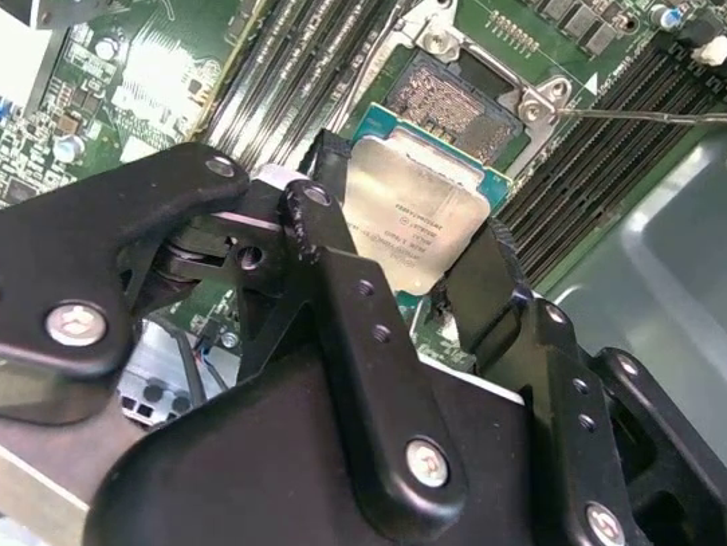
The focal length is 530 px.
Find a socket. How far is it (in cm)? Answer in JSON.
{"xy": [448, 102], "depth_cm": 20.4}
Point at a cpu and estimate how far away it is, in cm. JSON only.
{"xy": [417, 213], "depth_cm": 15.0}
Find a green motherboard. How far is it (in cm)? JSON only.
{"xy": [148, 63], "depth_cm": 19.9}
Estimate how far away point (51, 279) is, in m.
0.066
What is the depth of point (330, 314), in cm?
8.1
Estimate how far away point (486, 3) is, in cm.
19.0
